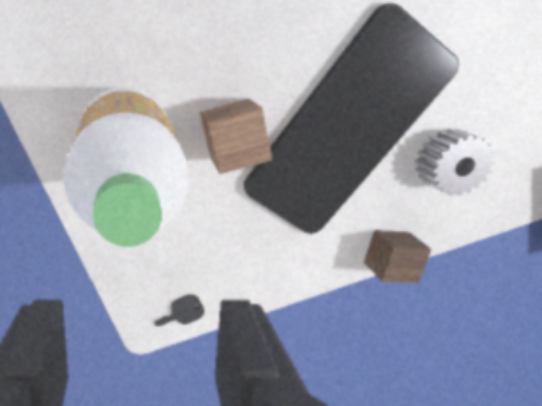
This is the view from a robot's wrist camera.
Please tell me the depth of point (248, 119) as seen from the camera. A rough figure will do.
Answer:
30 cm
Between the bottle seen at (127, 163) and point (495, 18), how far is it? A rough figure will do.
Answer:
29 cm
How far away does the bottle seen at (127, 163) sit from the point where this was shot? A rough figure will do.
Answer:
20 cm
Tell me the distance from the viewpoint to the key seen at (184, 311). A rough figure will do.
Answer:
38 cm
